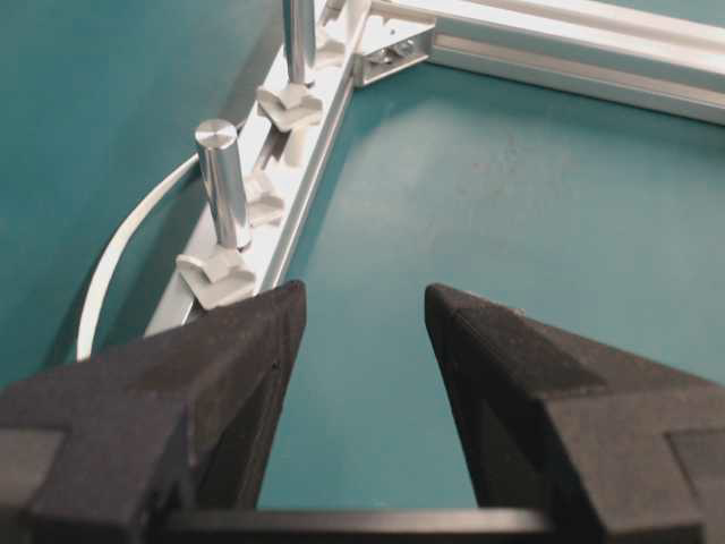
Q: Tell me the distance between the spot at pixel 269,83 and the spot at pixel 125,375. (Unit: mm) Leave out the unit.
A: 220
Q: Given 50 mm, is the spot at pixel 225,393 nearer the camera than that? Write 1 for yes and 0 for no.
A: 0
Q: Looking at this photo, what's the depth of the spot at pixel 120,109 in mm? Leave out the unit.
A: 318
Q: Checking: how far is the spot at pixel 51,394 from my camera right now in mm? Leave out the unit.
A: 80
